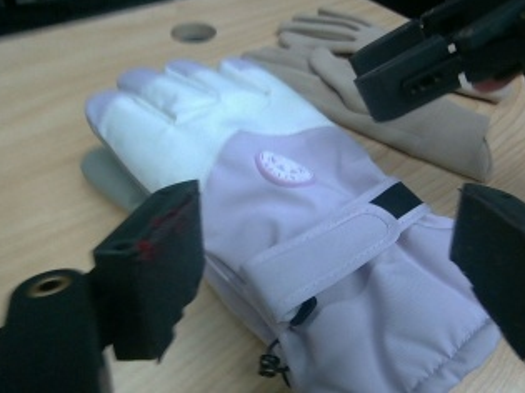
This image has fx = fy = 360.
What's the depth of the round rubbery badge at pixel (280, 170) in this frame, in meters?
0.167 meters
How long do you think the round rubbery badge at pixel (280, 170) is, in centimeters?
2.8 centimeters
